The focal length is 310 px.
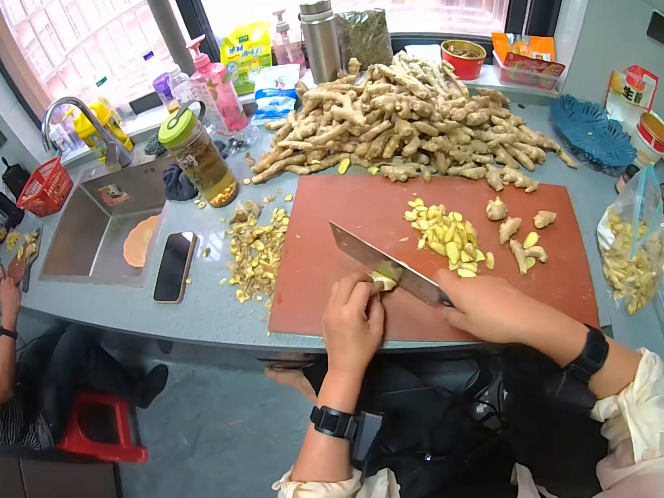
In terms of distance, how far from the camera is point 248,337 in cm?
46.6

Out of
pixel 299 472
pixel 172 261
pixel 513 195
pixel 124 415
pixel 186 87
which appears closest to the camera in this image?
pixel 299 472

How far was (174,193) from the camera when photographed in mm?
638

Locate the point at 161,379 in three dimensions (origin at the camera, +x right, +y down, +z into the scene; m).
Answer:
(-0.846, 0.623, 1.248)

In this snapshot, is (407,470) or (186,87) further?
(186,87)

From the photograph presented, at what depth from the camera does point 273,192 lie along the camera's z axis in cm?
59.9

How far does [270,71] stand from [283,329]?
641 mm

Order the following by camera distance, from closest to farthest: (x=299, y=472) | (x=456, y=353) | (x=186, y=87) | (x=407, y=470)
(x=299, y=472) → (x=407, y=470) → (x=186, y=87) → (x=456, y=353)

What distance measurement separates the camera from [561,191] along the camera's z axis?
1.538ft

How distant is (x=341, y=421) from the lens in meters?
0.350

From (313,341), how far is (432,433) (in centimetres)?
27.7

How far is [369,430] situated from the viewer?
1.097ft

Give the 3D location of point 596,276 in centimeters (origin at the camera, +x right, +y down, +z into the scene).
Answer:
(46.4, 4.8, 39.8)

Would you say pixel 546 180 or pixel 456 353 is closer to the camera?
pixel 546 180

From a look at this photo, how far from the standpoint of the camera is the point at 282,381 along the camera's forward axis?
94.8cm

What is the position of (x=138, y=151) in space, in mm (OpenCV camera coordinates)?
(-626, -309, 819)

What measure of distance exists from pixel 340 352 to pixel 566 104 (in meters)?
0.812

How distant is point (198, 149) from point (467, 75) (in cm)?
63.3

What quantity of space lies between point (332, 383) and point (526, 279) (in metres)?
0.328

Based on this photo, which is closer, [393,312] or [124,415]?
[393,312]

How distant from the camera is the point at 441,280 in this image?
34.7 cm

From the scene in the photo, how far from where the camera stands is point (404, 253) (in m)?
0.472

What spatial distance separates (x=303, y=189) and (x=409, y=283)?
266 millimetres
